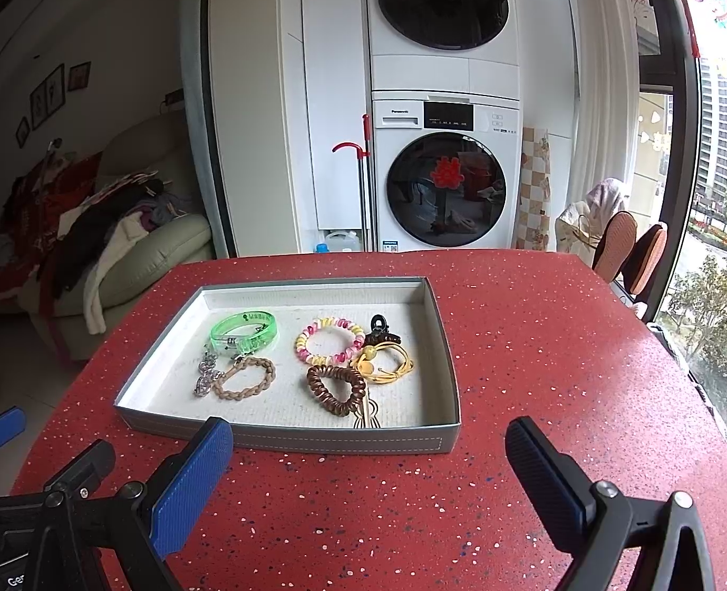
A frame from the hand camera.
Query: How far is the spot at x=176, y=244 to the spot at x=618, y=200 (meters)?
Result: 1.398 m
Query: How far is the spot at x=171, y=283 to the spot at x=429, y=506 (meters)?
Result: 0.522 m
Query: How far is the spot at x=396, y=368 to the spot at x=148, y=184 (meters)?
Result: 1.303 m
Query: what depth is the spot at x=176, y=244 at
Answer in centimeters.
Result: 90.5 cm
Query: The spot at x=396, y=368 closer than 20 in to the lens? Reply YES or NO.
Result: YES
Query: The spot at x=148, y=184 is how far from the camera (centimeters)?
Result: 106.0 cm
